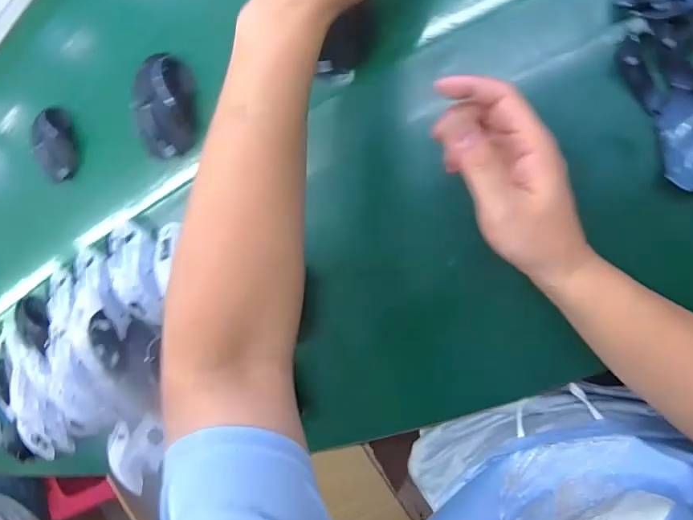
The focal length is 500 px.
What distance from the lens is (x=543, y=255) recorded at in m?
0.293

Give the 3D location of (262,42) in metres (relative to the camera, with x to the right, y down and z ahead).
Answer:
(-0.053, -0.131, 0.279)

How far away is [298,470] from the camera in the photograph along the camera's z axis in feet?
0.832

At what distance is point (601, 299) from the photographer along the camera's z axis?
0.991ft

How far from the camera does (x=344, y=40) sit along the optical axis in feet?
1.246

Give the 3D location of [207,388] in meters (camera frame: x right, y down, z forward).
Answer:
(-0.081, 0.076, 0.275)

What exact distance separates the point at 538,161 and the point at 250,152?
0.171m

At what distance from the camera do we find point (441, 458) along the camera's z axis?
51.4 cm

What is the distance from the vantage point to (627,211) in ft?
1.085

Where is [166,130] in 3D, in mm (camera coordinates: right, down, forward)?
(-182, -126, 460)

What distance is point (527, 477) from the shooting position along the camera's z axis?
345 mm

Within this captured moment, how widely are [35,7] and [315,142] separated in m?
0.547

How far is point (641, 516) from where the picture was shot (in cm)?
25.2

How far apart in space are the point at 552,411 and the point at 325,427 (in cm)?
21.7

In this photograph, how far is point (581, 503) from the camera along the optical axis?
1.043ft
